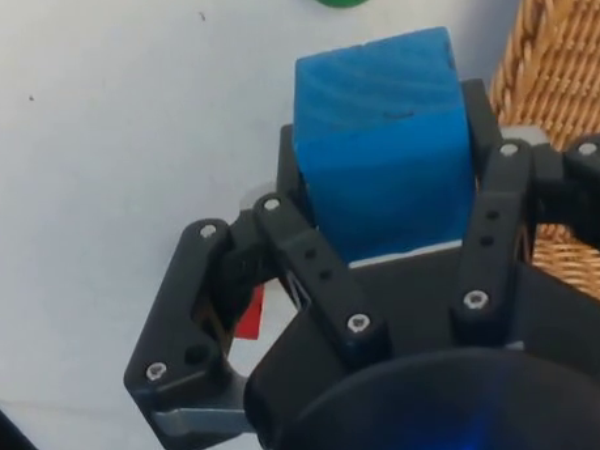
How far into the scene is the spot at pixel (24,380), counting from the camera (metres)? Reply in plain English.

In camera coordinates, the spot at pixel (24,380) has a depth of 0.630 m.

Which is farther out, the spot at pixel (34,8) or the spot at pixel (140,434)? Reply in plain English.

Of the two, the spot at pixel (34,8) and the spot at pixel (140,434), the farther is the spot at pixel (140,434).

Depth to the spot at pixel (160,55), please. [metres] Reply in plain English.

The spot at pixel (160,55) appears at a camera distance of 0.428 m.

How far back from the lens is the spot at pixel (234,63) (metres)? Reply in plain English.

From where the picture was taken, the spot at pixel (234,63) is about 0.429 m away.

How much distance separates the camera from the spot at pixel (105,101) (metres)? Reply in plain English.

Relative to the camera, the spot at pixel (105,101) sits at a depth of 0.449 m.

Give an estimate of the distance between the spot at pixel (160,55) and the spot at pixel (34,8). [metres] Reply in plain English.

In the real scene, the spot at pixel (160,55) and the spot at pixel (34,8) are separated by 0.066 m, point to point.

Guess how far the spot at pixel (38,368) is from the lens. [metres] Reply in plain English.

The distance between the lens and the spot at pixel (38,368) is 0.619 m.

